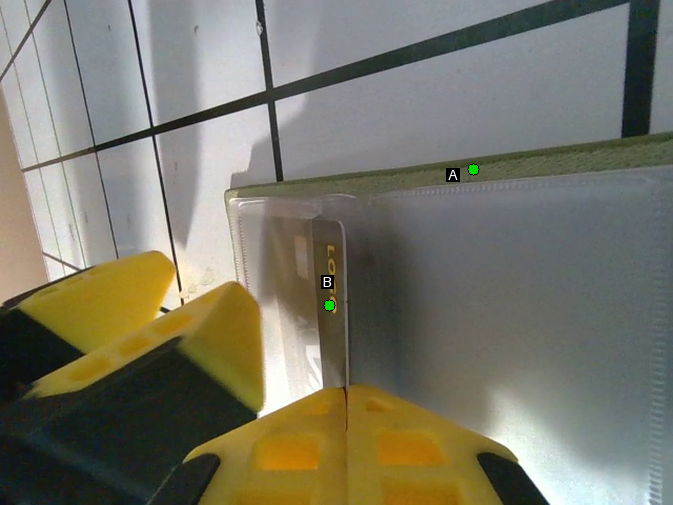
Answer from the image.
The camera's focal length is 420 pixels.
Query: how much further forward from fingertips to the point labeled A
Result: 0.8 inches
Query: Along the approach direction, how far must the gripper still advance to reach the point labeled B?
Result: 1.4 inches
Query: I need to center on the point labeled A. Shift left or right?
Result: right
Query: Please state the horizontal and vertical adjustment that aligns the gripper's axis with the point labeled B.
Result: 0.2 inches to the left and 0.2 inches up
